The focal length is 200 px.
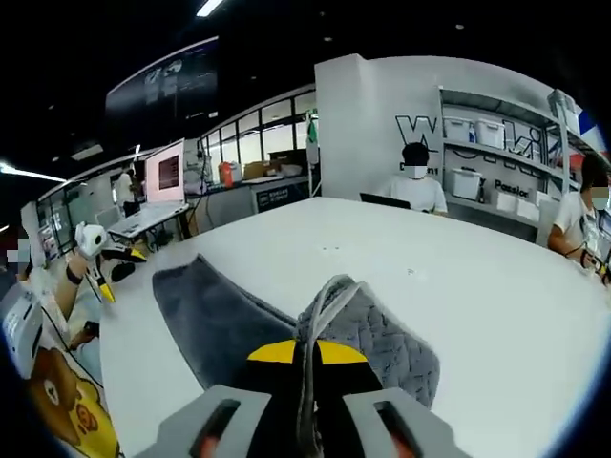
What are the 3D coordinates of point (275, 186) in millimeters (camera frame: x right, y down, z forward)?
(-395, -713, 2381)

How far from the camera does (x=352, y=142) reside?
7.756 feet

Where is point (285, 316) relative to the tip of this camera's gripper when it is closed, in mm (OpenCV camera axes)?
(-44, 54, 163)

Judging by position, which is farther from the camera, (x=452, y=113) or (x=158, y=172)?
(x=452, y=113)

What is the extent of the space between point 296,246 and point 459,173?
5.992 feet

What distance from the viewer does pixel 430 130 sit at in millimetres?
1762

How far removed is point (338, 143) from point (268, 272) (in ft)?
8.32

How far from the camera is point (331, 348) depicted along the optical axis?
0.309 feet

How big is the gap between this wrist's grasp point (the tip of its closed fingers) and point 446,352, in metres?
0.23

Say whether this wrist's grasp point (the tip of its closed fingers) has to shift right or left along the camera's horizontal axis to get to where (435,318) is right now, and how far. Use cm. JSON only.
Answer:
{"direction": "right", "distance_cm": 20.3}

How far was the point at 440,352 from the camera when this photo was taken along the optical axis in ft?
0.68

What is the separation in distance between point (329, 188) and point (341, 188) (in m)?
0.17

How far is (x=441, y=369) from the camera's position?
183 millimetres

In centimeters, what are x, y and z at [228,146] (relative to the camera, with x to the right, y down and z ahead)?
(-219.4, -273.1, 481.1)

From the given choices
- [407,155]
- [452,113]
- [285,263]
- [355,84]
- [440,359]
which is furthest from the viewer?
[355,84]

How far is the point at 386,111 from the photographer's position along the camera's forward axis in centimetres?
196.4

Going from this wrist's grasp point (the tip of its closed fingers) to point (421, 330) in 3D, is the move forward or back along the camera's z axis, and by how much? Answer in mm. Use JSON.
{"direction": "forward", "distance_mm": 127}

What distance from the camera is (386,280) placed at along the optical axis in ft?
1.28

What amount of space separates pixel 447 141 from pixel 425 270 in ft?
5.89

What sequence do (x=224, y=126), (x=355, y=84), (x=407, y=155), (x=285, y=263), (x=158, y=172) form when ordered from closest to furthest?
(x=285, y=263) → (x=158, y=172) → (x=407, y=155) → (x=355, y=84) → (x=224, y=126)

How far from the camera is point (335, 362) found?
8.2cm

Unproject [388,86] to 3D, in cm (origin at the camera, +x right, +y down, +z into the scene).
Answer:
(101.7, -200.1, 179.9)

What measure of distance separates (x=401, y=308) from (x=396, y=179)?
4.702 feet

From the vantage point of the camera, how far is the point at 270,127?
3800 mm

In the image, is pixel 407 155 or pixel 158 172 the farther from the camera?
pixel 407 155

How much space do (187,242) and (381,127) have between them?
2.46 m

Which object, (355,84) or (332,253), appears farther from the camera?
(355,84)
